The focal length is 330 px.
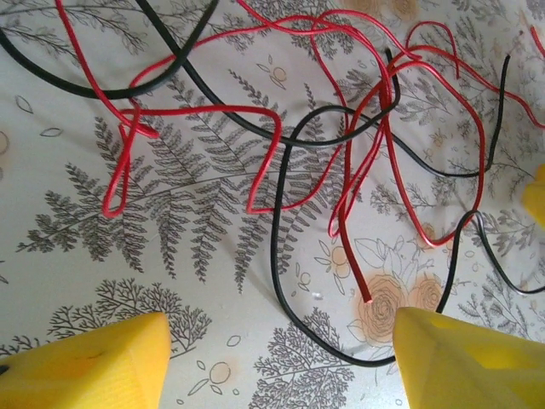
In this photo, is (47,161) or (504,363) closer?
(504,363)

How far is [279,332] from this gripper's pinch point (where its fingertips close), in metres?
0.067

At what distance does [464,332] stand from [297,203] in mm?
103

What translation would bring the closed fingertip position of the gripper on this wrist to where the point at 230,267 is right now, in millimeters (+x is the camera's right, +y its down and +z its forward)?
(-22, -7, 53)

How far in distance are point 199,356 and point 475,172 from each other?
229mm

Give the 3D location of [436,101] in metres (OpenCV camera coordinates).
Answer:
(0.114, -0.073, 0.234)

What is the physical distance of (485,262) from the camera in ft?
0.798

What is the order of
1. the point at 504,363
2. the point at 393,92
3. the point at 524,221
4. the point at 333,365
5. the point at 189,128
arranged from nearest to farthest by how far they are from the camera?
the point at 504,363
the point at 189,128
the point at 333,365
the point at 393,92
the point at 524,221

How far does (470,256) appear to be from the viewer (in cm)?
23.4

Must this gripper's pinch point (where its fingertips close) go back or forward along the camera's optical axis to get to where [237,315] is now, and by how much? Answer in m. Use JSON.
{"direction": "forward", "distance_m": 0.052}

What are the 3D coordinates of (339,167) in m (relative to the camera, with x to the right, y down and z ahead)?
(0.035, -0.021, 0.184)

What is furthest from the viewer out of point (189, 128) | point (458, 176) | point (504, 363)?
point (458, 176)

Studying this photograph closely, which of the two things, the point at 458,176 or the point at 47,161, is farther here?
the point at 458,176

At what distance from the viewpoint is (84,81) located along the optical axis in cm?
12.6

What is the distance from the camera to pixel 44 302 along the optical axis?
113 mm

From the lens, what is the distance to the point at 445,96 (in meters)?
0.240

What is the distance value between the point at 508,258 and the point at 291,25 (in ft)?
0.781

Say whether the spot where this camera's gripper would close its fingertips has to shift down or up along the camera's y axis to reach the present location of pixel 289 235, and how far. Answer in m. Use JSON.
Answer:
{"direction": "up", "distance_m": 0.019}

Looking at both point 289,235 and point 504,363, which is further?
point 289,235

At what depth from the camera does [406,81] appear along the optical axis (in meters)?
0.220

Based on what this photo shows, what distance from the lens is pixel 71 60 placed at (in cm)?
12.4

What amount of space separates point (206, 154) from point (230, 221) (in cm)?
3.2

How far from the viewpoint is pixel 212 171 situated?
0.147 metres

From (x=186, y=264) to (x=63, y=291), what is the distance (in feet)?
0.145

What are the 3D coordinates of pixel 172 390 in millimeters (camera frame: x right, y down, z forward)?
(-41, 73, 130)

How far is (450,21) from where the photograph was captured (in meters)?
0.253

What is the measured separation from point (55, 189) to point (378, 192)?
16.0 centimetres
